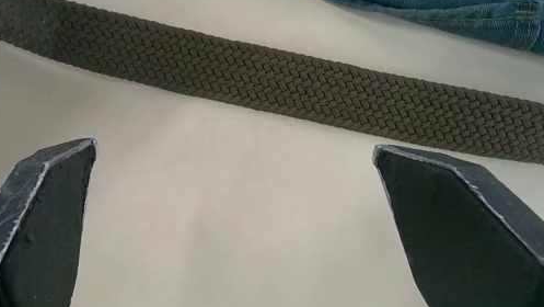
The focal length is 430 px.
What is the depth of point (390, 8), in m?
0.232
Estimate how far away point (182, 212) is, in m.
0.186
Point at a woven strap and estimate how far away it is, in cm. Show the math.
Location: (178, 59)
Endpoints: (235, 103), (249, 44)
Span in the image = sqrt((249 - 235)**2 + (103 - 44)**2) = 61 px
True span ~ 2.9 cm
Distance from the camera = focal length * true span / span in the image = 430 * 2.9 / 61 = 20.4 cm
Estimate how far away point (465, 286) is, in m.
0.072
